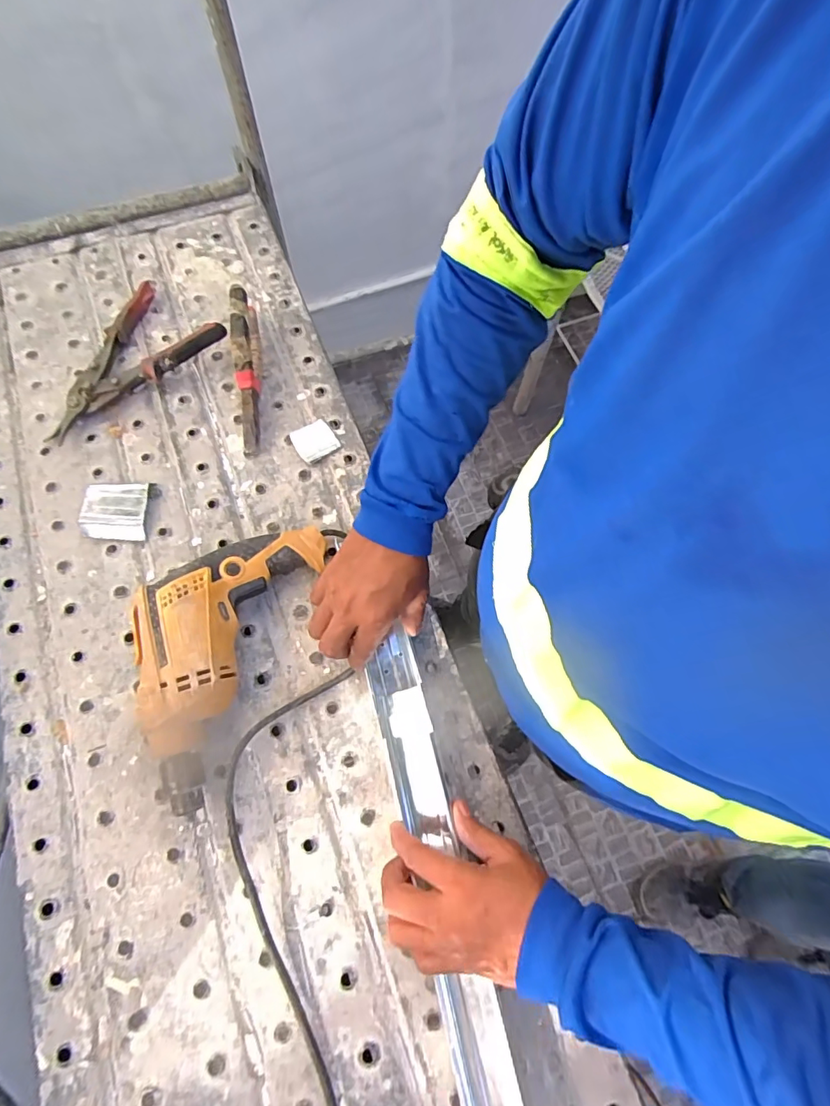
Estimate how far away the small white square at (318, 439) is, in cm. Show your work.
Opposite edges: (296, 452), (333, 430)
Actual size ≈ 4.9 cm
Size in pixels = √((333 − 296)² + (452 − 430)²) = 43 px
Focal length ≈ 500 px
Distance = focal length × actual size ÷ size in pixels = 500 × 4.9 ÷ 43 = 57.0 cm
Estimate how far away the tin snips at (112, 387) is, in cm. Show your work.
Opposite edges: (47, 442), (226, 327)
Actual size ≈ 25.5 cm
Size in pixels = √((226 − 47)² + (442 − 327)²) = 213 px
Distance = focal length × actual size ÷ size in pixels = 500 × 25.5 ÷ 213 = 59.9 cm
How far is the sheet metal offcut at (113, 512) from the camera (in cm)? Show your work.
Opposite edges: (79, 512), (146, 512)
Actual size ≈ 7.0 cm
Size in pixels = 146 − 79 = 67 px
Distance = focal length × actual size ÷ size in pixels = 500 × 7.0 ÷ 67 = 52.2 cm
